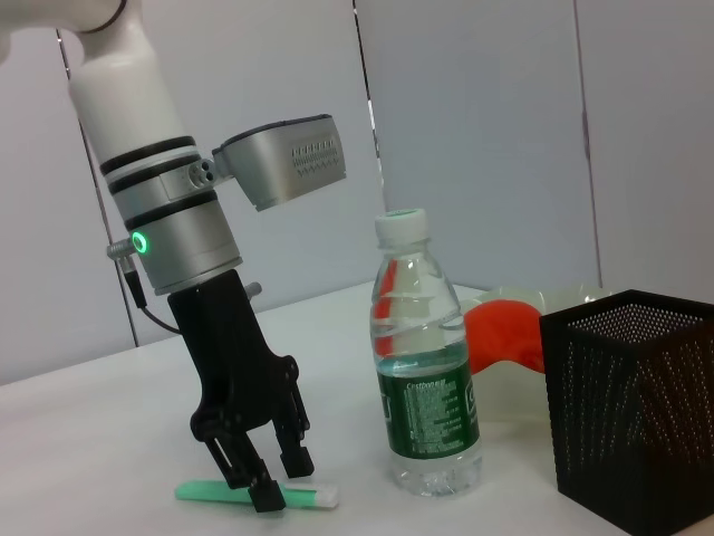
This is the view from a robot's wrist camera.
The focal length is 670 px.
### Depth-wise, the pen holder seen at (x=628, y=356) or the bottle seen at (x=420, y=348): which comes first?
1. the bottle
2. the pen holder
2

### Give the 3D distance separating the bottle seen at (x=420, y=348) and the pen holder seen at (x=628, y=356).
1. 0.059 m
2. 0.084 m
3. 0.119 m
3

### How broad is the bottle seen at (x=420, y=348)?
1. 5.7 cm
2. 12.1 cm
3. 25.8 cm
1

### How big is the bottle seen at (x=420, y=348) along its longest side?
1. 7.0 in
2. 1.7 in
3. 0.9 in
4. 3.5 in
1

